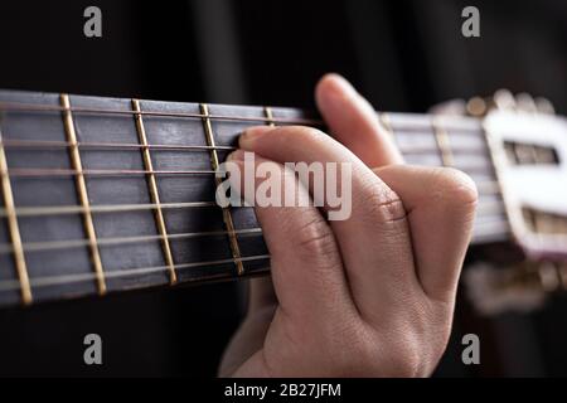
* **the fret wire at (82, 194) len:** 2.0 inches.
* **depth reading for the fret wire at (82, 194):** 9.9 inches.
